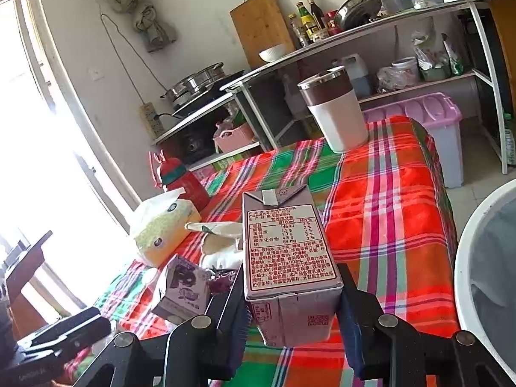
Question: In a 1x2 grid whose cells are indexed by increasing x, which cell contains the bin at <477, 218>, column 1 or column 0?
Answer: Column 1.

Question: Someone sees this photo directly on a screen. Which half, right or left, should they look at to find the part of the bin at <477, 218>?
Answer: Right.

